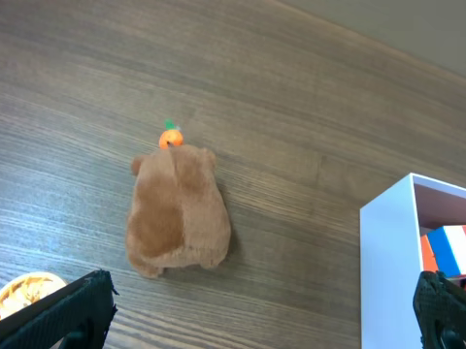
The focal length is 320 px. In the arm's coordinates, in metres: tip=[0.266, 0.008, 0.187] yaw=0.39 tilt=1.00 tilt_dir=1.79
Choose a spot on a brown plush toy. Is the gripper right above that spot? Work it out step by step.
Brown plush toy: at (178, 237)
Going straight down, the gripper lands at: (200, 329)
Error right in the picture ≈ -0.028 m
Error up in the picture ≈ 0.054 m
Picture right, in the arm's axes = (cos(yaw), sin(yaw)) = (cos(0.39), sin(0.39)) = (0.925, 0.380)
Picture up, in the arm's axes = (-sin(yaw), cos(yaw)) = (-0.380, 0.925)
Move = error right × picture right + error up × picture up = -0.028 × (0.925, 0.380) + 0.054 × (-0.380, 0.925) = (-0.046, 0.039) m
Target = tip + move = (0.266, 0.008) + (-0.046, 0.039) = (0.220, 0.047) m
Length of the move = √((-0.046)² + 0.039²) = 0.060 m
Lined up (within 0.02 m)? 0.060 ≥ 0.02, so no
